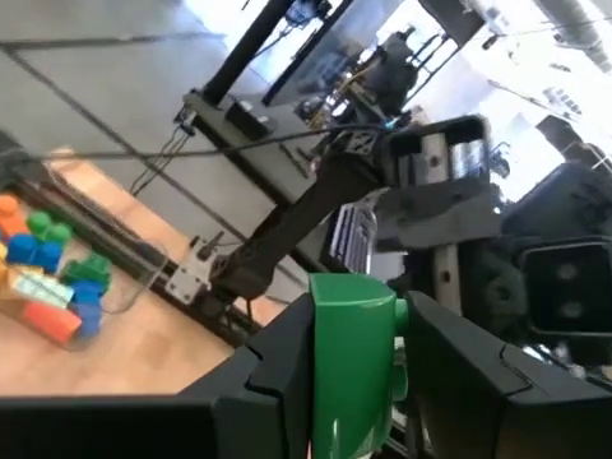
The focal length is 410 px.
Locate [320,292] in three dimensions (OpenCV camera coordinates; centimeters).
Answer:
(0.3, 1.4, 9.4)

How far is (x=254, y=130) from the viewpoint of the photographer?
1.045 metres

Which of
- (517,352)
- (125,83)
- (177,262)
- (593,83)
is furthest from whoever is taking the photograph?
(593,83)

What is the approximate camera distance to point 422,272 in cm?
22.5

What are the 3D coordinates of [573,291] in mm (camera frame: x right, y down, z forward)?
(129, 30, 193)

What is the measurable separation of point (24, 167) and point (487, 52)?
5.114 metres

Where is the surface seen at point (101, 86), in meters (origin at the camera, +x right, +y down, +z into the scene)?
(-1.299, -0.911, 2.657)

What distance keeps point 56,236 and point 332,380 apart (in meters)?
0.626

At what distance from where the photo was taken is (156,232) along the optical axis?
0.800 m

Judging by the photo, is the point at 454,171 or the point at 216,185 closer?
the point at 454,171

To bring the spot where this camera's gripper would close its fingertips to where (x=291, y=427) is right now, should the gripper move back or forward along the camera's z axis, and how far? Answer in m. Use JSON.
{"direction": "back", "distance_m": 0.041}

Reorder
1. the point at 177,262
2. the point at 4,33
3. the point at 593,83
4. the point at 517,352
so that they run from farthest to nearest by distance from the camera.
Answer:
1. the point at 593,83
2. the point at 4,33
3. the point at 177,262
4. the point at 517,352

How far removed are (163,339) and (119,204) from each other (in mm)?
289

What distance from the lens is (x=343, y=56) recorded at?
118.0 cm

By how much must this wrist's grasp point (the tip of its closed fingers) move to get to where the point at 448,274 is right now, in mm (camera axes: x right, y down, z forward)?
(60, 3, 102)

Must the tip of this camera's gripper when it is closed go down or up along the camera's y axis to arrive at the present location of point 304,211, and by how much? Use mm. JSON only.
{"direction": "up", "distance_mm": 48}

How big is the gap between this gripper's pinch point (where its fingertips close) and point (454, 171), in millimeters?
138

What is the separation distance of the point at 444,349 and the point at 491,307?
146mm

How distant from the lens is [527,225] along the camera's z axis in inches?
10.19

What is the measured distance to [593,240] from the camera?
0.195 metres

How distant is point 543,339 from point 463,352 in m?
0.162

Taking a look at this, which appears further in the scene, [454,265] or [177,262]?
[177,262]

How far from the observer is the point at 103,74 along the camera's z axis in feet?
9.113

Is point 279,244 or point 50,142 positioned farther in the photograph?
point 50,142

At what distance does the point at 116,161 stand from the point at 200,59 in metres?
2.392

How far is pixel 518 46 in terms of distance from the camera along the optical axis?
14.707ft

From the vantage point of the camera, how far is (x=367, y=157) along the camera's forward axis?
1.757 ft
